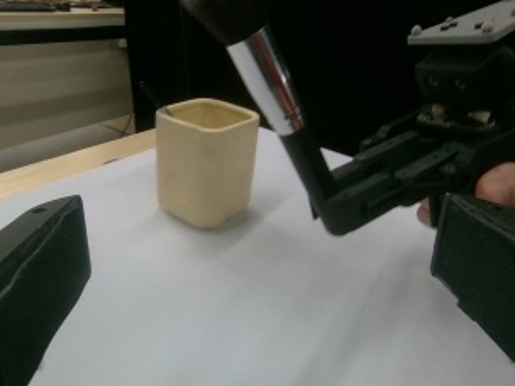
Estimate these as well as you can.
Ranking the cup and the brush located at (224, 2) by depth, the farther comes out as the cup.
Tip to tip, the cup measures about 0.138 metres.
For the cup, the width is 0.095 metres.
